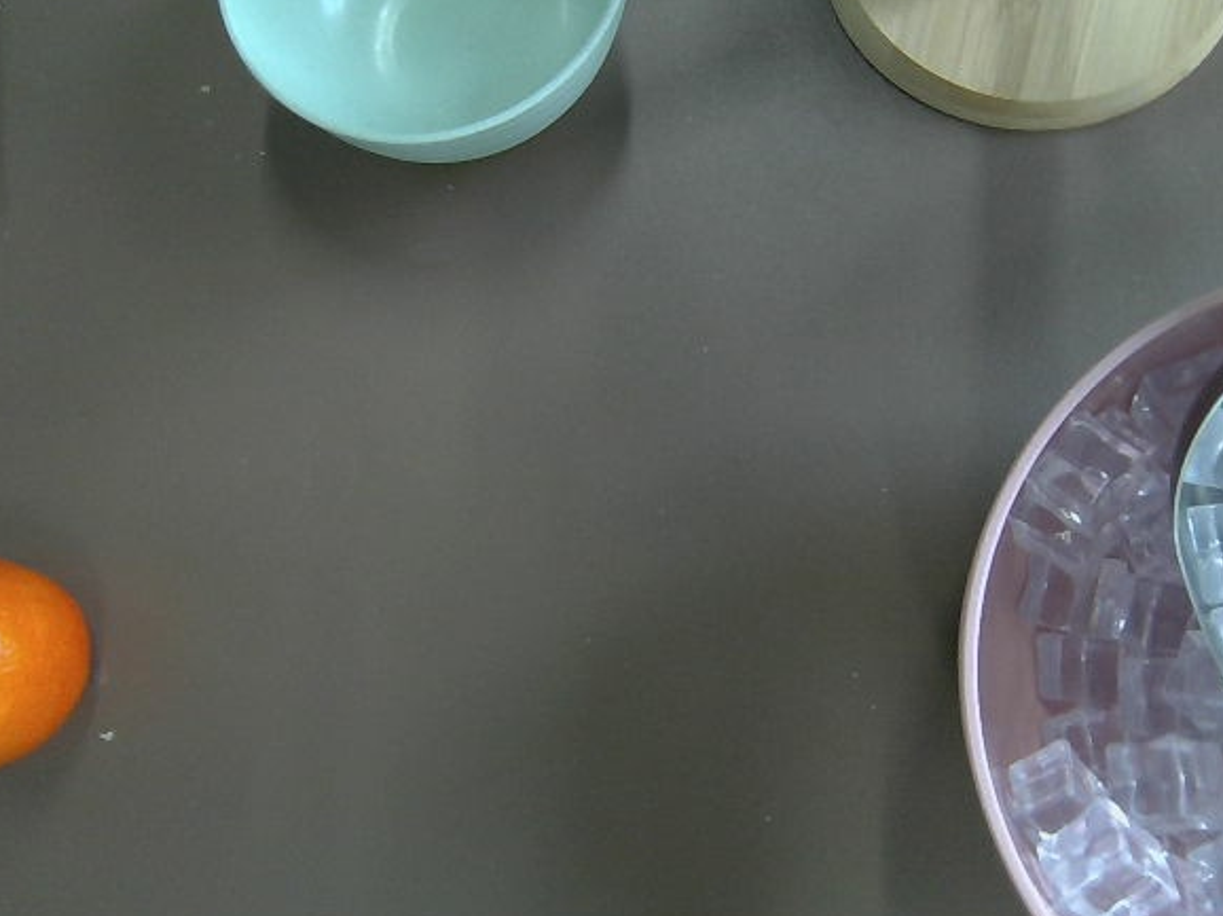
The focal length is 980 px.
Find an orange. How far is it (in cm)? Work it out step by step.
Position in the image: (34, 633)
Opposite edges: (35, 572), (35, 749)
Size in the image = 749 - 572 = 177 px
Physical size ≈ 5.8 cm
Depth = focal length · physical size / size in the image = 980 · 5.8 / 177 = 32.1 cm
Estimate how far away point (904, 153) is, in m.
0.348
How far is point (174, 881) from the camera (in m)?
0.330
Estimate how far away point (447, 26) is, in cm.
36.3
